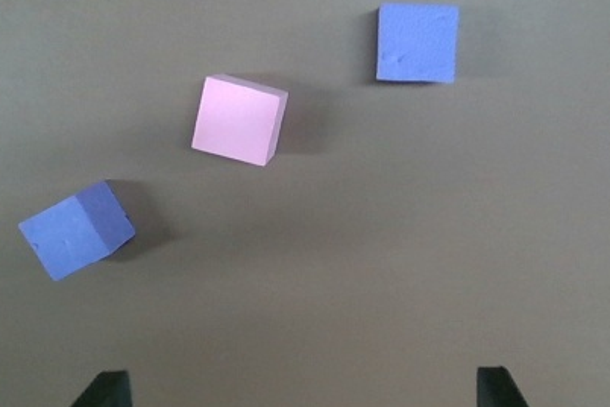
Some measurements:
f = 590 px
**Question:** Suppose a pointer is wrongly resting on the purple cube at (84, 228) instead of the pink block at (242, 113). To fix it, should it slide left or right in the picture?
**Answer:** right

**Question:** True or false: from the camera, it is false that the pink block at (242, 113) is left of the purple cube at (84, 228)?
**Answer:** true

